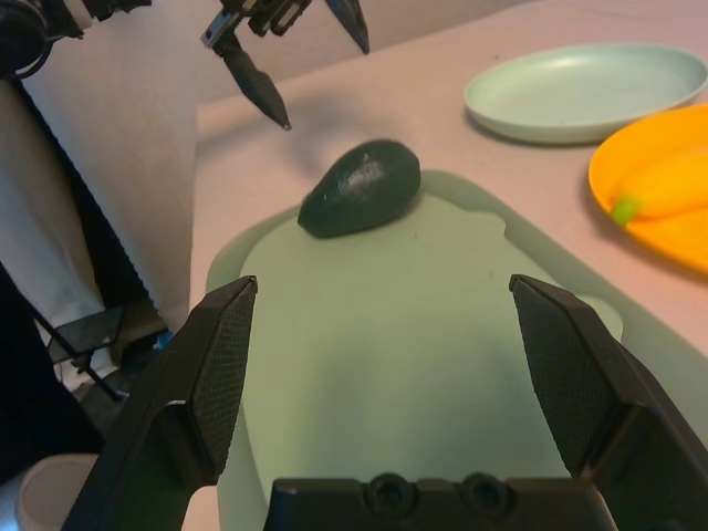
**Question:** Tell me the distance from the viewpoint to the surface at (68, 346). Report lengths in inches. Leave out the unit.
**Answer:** 44.6

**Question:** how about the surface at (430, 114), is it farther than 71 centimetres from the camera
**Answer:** no

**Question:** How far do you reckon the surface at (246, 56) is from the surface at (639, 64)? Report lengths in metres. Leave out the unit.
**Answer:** 0.379

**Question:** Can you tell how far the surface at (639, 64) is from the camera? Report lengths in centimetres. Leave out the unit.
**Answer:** 42.2

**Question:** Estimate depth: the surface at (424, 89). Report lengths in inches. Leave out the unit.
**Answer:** 21.2

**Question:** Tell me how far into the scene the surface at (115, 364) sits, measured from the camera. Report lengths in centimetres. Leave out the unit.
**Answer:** 129.5

